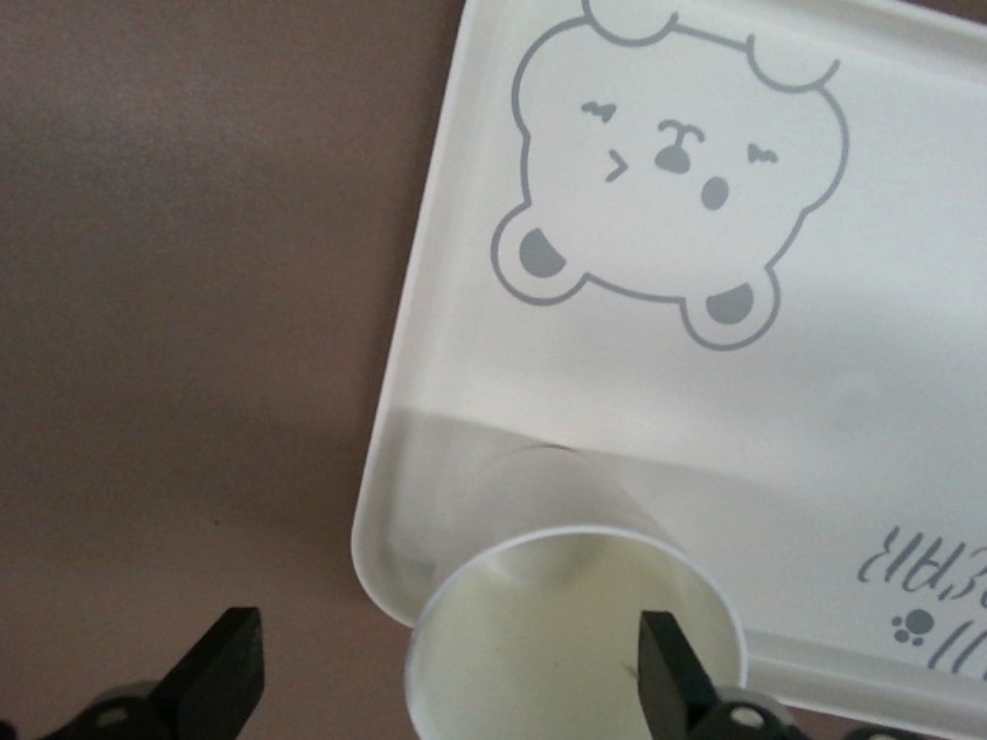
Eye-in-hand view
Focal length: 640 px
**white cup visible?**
Yes

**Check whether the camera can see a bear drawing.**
Yes

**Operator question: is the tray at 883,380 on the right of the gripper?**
Yes

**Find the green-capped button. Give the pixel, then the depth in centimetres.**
Green-capped button not found

